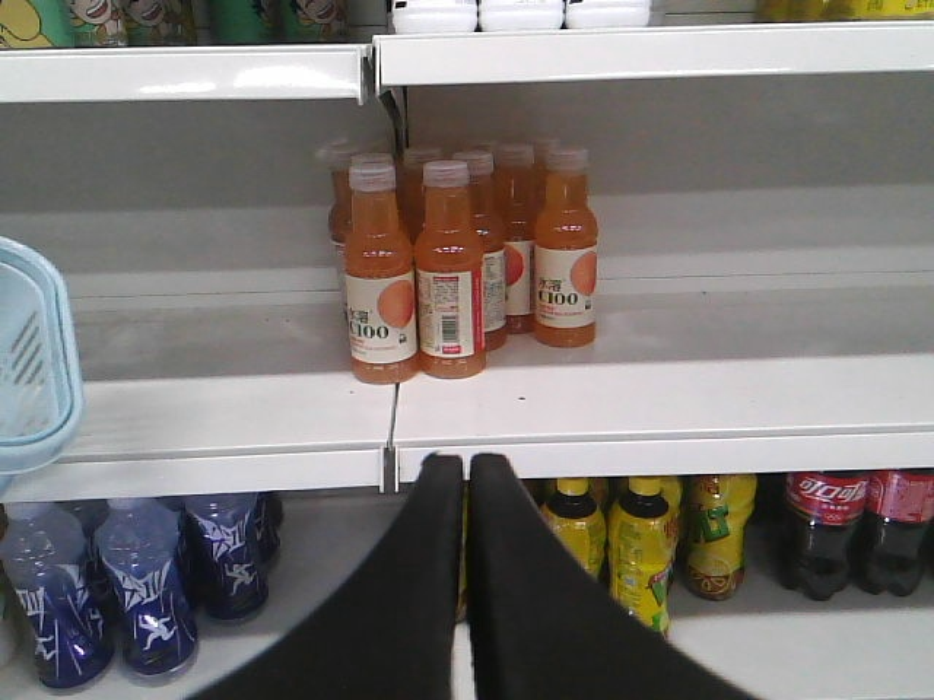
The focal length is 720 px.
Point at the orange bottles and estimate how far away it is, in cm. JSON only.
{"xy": [425, 270], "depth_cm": 64.4}
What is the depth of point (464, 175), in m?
0.627
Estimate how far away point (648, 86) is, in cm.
80.1
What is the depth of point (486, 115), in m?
0.825
